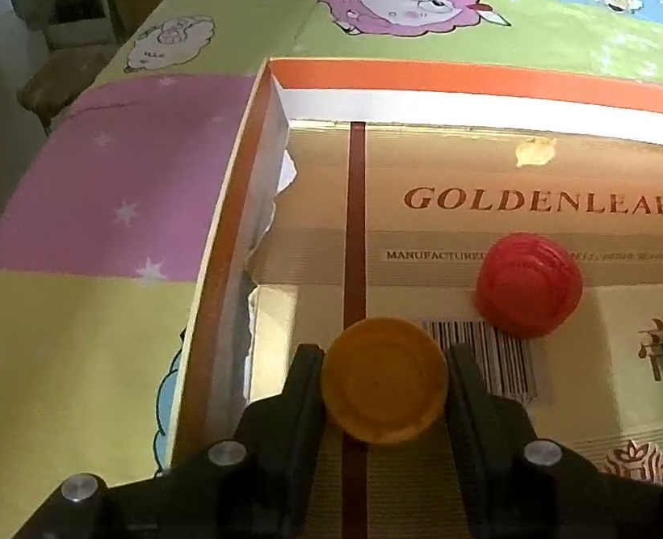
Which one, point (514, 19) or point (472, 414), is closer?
point (472, 414)

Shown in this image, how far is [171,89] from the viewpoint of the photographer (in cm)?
22.8

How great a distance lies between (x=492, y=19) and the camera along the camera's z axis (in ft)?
0.908

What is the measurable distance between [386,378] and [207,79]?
0.188m

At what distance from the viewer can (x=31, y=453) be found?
121mm

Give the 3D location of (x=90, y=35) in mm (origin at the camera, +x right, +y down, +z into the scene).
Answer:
(-934, -849, 1561)

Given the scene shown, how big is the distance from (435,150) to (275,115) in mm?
65

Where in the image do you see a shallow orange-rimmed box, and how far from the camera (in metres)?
(555,84), 0.178 metres

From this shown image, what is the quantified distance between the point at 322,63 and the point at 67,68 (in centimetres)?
107.1

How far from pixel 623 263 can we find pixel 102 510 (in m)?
0.166

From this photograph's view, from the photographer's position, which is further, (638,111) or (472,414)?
(638,111)

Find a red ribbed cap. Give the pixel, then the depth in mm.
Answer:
(528,284), 130 mm

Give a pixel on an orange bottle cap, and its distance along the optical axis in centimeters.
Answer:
(385, 381), 11.0 centimeters

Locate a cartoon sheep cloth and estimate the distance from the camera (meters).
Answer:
(102, 191), 0.184 meters

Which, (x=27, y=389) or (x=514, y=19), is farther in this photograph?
(x=514, y=19)

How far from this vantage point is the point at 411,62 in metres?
0.178

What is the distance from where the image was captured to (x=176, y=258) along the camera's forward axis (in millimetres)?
164

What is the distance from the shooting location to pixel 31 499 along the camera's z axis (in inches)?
4.42

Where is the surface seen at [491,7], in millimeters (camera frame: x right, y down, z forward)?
(105, -176, 289)

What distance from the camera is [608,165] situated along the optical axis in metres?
0.185

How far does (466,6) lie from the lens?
289mm
